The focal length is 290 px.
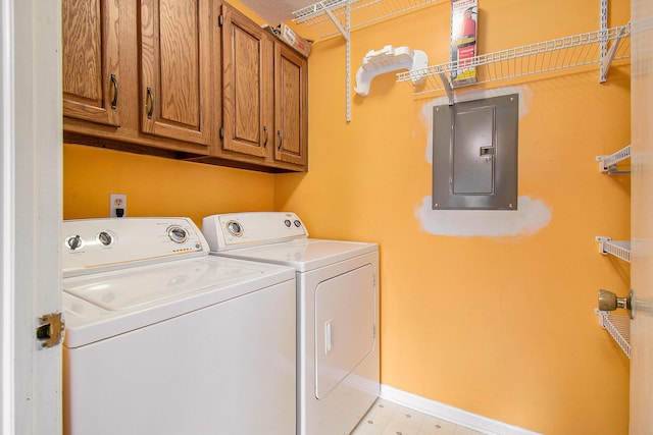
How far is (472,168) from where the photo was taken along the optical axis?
5.23 ft

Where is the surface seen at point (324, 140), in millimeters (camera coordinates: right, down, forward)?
(-11, -551, 2057)

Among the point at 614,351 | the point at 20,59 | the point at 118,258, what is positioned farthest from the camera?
the point at 614,351

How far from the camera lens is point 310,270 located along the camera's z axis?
1.21 m

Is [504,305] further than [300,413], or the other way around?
[504,305]

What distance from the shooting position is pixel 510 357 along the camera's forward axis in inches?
60.6

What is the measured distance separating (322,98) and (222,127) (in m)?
0.85

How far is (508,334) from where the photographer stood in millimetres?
1544

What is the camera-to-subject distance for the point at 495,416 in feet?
5.17

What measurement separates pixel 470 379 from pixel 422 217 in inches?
37.5

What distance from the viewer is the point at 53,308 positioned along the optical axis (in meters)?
0.46

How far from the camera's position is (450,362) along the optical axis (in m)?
1.69

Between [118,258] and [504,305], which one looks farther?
[504,305]

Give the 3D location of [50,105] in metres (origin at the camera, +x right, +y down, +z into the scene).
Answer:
(-0.43, -0.17, 0.45)

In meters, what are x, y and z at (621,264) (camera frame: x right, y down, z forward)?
(1.34, 0.21, 1.31)

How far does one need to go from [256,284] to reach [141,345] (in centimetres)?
37

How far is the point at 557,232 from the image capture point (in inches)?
56.2

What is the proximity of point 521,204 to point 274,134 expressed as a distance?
143 centimetres

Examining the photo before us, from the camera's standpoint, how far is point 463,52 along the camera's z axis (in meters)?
1.51

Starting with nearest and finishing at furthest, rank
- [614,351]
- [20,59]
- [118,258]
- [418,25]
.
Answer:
[20,59] → [118,258] → [614,351] → [418,25]

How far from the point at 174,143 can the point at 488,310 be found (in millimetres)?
1802

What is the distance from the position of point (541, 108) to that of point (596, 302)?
0.97 metres

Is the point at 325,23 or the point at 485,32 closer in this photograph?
the point at 485,32
